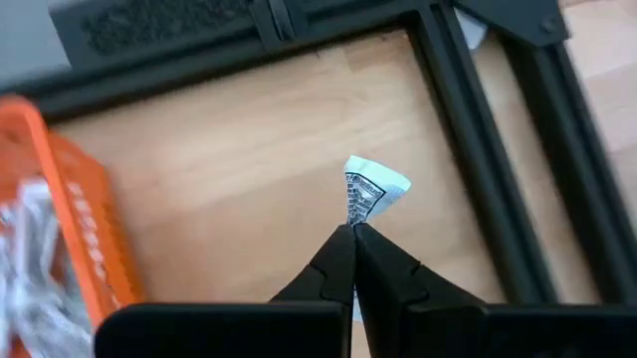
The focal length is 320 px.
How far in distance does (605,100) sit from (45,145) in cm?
27.7

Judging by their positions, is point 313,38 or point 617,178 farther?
point 617,178

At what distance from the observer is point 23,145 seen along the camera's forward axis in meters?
0.140

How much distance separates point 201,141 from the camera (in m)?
0.172

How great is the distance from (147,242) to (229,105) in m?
0.084

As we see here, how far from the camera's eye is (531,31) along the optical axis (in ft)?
0.535

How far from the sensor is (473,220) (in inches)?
7.05

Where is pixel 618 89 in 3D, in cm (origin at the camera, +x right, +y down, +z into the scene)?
(17.6, -5.4, 18.7)

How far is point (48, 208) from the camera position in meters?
0.154

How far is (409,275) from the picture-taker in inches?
2.68

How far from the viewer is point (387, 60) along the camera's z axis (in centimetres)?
18.2

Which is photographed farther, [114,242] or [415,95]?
[415,95]

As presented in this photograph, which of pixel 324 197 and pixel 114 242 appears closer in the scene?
pixel 114 242

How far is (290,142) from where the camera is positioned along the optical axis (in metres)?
0.176

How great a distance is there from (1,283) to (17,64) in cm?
10.6

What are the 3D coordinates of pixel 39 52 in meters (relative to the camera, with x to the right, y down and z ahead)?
(-0.140, -0.064, 0.160)

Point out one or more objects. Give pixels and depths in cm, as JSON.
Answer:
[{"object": "black frame rails", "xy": [498, 169], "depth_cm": 16.7}]

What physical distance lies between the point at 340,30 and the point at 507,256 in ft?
0.476
